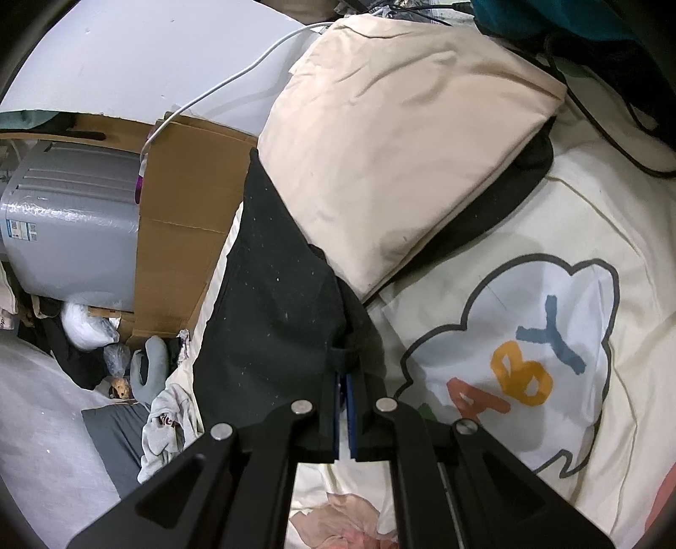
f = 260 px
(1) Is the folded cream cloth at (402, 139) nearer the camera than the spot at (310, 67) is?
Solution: yes
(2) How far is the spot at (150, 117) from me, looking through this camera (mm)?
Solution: 249 millimetres
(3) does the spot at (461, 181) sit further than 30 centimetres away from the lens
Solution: no
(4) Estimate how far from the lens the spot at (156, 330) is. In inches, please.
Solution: 30.6 inches
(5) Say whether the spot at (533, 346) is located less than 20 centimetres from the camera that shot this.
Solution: yes
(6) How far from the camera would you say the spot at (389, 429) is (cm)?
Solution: 7.0 centimetres
